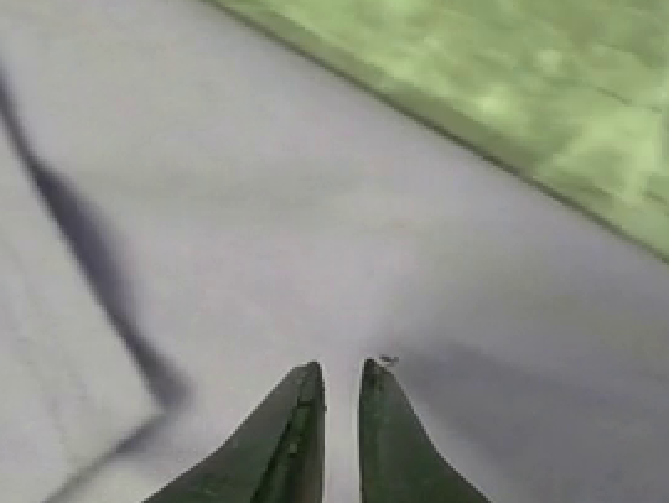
### Depth order question: does the point at (x=239, y=484) come after the point at (x=424, y=112) going away from the camera? Write 1 for yes and 0 for no.
0

### From the camera, how far is the point at (x=38, y=135)? Tell me briefly.
Somewhere near 174 mm.

### Please determine how far apart the point at (x=35, y=1) and the point at (x=375, y=397) are. Tell me briefly.
About 93 mm, straight-line.

### Give me the range from the camera to the point at (x=472, y=92). Tell me briefly.
The point at (x=472, y=92) sits about 157 mm away.

### Which is further off, the point at (x=214, y=472) or the point at (x=375, y=397)? Tell me briefly.
The point at (x=375, y=397).

### What's the distance from my viewpoint to the point at (x=35, y=1)? Tell me briefly.
It's roughly 168 mm from the lens.

